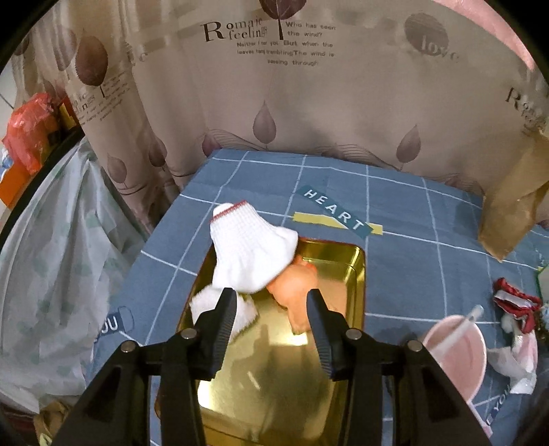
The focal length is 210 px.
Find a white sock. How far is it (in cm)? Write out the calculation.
Location: (254, 249)
Edge pixels: (254, 208), (254, 292)
Size in pixels = 292 - 208 = 84 px
True size ~ 8.7 cm
Distance = focal length * true size / size in pixels = 210 * 8.7 / 84 = 21.7 cm
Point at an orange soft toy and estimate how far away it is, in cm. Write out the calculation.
Location: (290, 287)
Edge pixels: (281, 305), (317, 283)
Size in pixels = sqrt((317 - 281)**2 + (305 - 283)**2) = 42 px
True size ~ 4.4 cm
Distance = focal length * true size / size in pixels = 210 * 4.4 / 42 = 22.0 cm
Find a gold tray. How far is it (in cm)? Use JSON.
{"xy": [271, 394], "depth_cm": 17.9}
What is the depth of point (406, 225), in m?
0.281
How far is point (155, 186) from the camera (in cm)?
57.1
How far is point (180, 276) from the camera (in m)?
0.273
